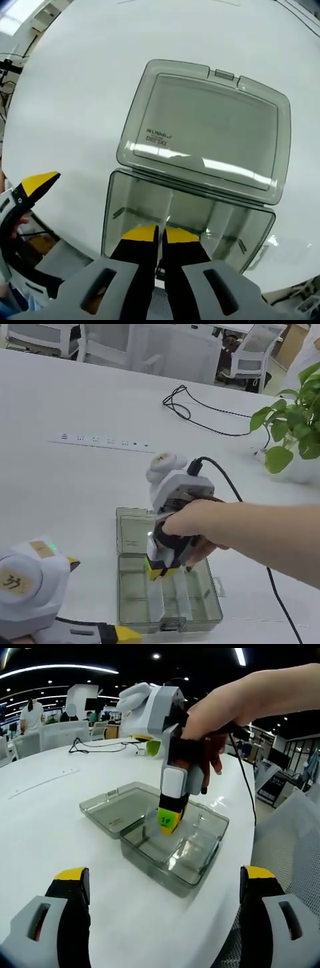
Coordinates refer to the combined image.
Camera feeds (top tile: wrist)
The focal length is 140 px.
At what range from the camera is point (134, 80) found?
16.2 cm

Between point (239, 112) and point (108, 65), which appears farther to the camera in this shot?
point (108, 65)

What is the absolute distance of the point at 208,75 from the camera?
4.64 inches

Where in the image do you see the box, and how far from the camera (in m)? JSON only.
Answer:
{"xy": [125, 201], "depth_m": 0.165}

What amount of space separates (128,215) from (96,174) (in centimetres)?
6.9

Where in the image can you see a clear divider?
(167, 210)

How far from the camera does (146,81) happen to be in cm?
12.8

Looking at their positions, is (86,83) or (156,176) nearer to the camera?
(156,176)

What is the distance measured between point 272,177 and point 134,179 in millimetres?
153

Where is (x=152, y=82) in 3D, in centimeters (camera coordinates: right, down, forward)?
(-0.7, -8.0, 13.0)

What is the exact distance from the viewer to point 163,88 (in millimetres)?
129

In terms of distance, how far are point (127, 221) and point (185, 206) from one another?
0.254 feet

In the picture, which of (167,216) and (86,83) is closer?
(167,216)

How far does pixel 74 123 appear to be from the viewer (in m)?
0.185

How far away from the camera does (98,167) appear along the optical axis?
6.91 inches

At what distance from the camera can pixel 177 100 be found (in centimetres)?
12.7

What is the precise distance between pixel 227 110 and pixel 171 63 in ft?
0.243

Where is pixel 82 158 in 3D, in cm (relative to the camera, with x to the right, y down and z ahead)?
(-11.2, -0.2, 18.2)

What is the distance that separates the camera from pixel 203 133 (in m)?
0.123
